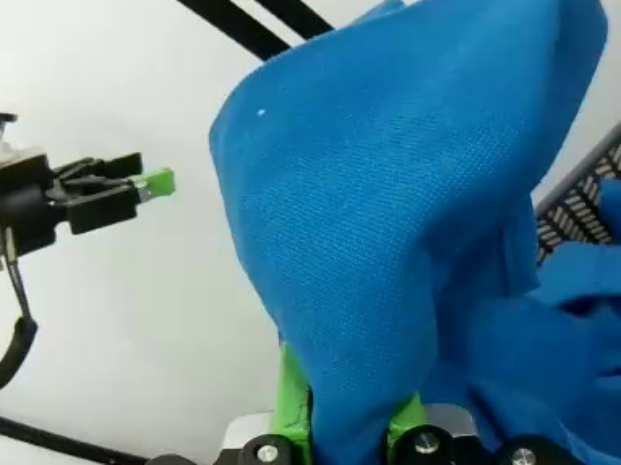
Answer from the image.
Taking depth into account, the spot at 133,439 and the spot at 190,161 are sixty-nine centimetres apart.
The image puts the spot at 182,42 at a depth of seventy-four centimetres.
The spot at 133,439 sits one hundred eighteen centimetres from the camera.
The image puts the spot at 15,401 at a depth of one hundred eight centimetres.
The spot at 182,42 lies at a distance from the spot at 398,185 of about seventy-one centimetres.
